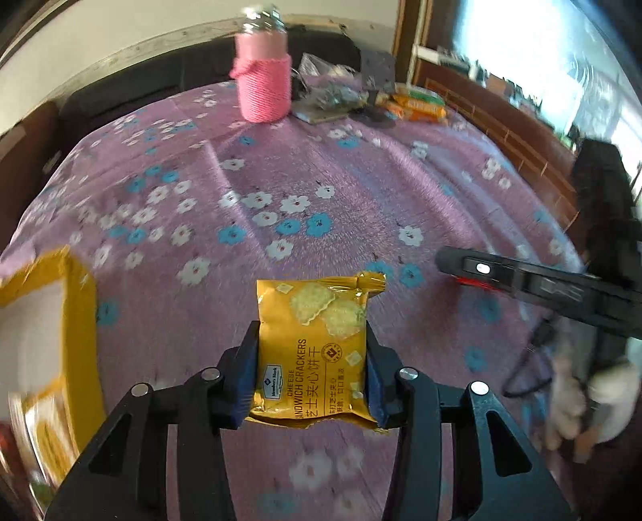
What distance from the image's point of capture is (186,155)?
0.249m

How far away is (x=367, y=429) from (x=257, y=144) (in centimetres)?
30.3

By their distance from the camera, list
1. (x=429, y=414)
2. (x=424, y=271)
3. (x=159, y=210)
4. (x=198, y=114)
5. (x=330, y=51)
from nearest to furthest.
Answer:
(x=429, y=414), (x=424, y=271), (x=159, y=210), (x=198, y=114), (x=330, y=51)

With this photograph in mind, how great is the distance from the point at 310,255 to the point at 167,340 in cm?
12.2

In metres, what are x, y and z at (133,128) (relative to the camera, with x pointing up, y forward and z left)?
(0.267, 0.342, 0.348)

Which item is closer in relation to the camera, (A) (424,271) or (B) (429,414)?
(B) (429,414)

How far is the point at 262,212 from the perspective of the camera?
8.20 inches

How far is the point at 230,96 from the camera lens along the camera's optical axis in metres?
0.383

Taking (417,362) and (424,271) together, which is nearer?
(417,362)

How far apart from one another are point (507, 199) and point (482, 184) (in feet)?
0.140

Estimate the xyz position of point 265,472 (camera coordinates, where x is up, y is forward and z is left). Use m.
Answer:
(-0.119, 0.101, 0.025)

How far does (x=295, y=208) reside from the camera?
0.700ft

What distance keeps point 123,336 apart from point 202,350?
0.067 m

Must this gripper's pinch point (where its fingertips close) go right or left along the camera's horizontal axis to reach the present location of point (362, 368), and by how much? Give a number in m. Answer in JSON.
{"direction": "right", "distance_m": 0.021}

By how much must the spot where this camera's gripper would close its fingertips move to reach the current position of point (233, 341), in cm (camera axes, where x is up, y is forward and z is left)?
(-1.5, 1.6, 4.8)

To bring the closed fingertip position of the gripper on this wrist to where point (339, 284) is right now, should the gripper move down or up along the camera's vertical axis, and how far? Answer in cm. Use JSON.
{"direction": "up", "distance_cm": 2.5}

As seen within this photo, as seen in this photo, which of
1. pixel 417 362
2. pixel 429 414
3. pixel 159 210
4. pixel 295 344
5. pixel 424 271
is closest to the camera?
pixel 429 414

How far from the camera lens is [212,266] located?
0.577 ft

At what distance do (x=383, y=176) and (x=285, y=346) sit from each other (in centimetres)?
21.6

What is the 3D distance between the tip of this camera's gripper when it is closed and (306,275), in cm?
5.3

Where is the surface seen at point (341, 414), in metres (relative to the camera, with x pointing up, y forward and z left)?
(-0.061, 0.085, -0.013)

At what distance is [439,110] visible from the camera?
0.332 metres

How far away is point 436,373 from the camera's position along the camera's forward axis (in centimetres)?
13.8

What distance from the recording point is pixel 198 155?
248 mm

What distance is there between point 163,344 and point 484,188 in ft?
1.255

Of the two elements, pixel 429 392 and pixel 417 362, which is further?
pixel 417 362

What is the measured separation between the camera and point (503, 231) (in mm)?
215
